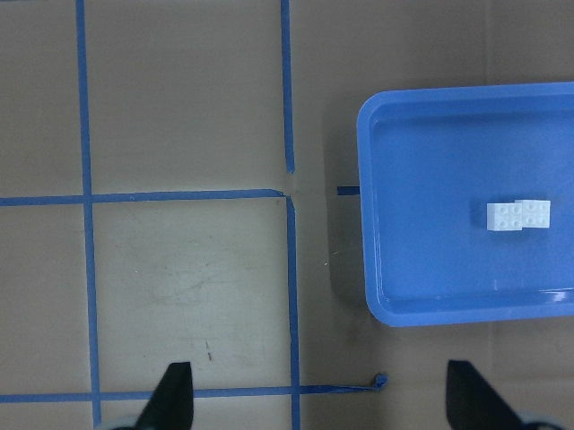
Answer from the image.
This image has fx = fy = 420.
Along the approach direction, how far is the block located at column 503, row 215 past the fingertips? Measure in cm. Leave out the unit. 32.7
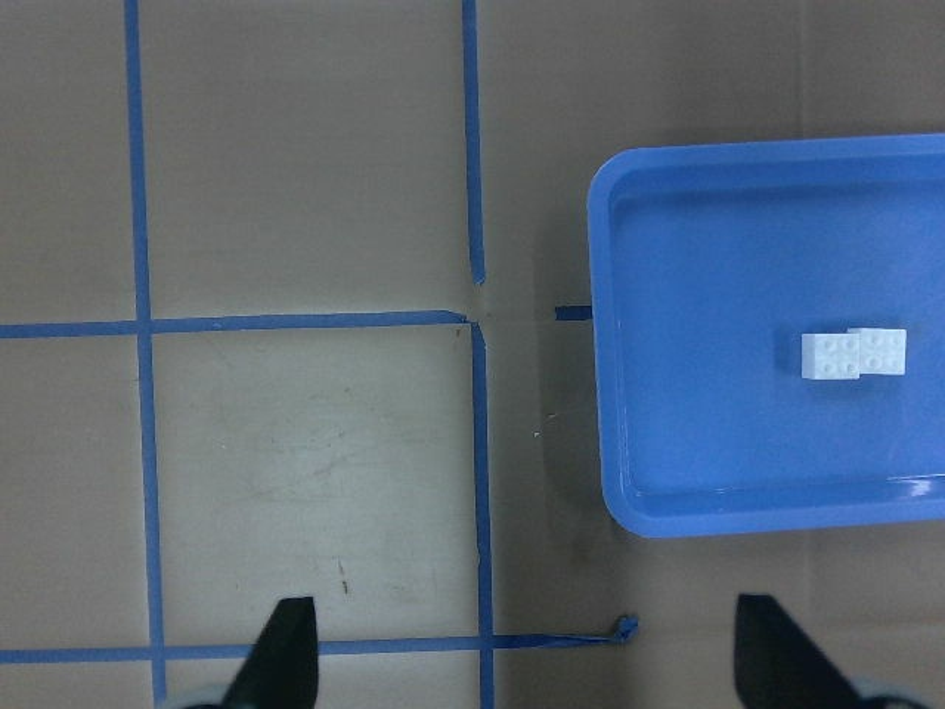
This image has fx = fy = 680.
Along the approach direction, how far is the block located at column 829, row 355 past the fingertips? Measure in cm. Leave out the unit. 32.7
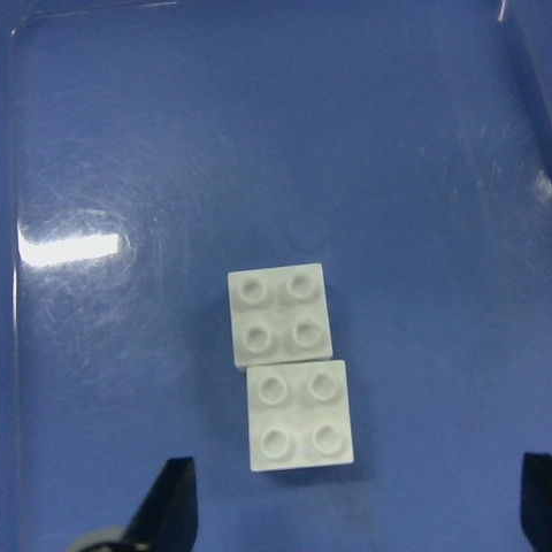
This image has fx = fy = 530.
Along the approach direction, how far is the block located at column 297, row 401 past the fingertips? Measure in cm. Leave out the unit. 1.2
